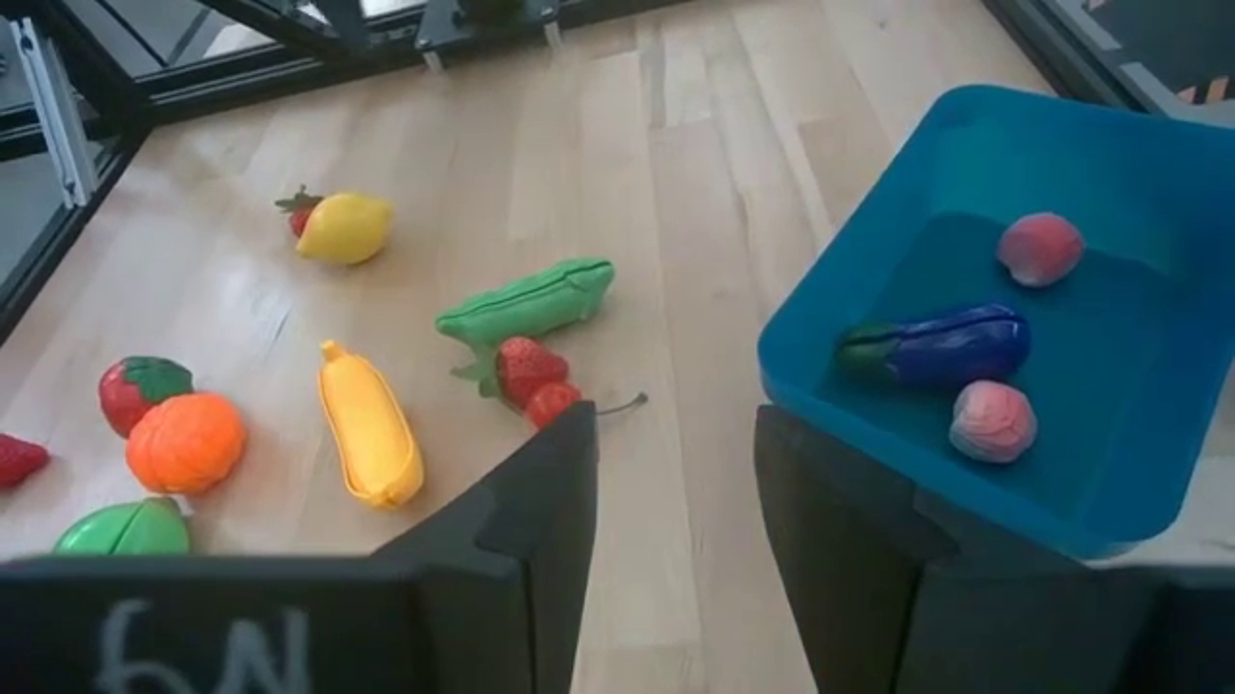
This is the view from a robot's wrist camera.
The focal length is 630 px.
Query: Jaw opening for the eggplant?
[1] 1.5 cm
[2] 3.0 cm
Result: 2
Query: Jaw opening for the banana at [379, 455]?
[1] 6.0 cm
[2] 3.3 cm
[3] 1.8 cm
[4] 11.1 cm
Result: 2
Query: Checking: how far is the small pink toy fruit at [992, 432] from my camera right now?
[1] 15.6 cm
[2] 23.9 cm
[3] 10.2 cm
Result: 2
Query: Measure the green pea pod at [550, 299] to the small pink toy fruit at [992, 432], straight line.
[1] 30.0 cm
[2] 20.5 cm
Result: 2
Query: I'm trying to tell which is farther from the camera, the green pea pod at [550, 299] or the banana at [379, 455].
[1] the green pea pod
[2] the banana
Result: 1
Query: At what distance from the camera does the eggplant appear?
[1] 14.9 cm
[2] 43.3 cm
[3] 25.4 cm
[4] 73.8 cm
Result: 3
